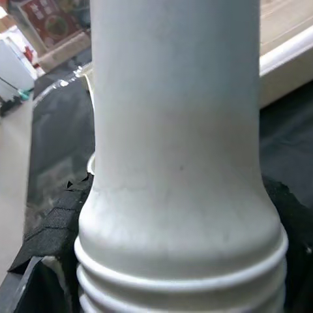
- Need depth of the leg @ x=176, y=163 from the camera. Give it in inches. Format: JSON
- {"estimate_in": 2.2}
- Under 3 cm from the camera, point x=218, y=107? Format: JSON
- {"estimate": false}
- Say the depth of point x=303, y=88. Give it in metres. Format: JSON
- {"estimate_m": 0.250}
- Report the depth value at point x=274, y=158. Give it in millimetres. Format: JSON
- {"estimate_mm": 209}
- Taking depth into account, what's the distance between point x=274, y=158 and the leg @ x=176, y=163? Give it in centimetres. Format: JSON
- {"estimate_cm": 17.6}
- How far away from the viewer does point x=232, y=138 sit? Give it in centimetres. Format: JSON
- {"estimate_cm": 6.1}
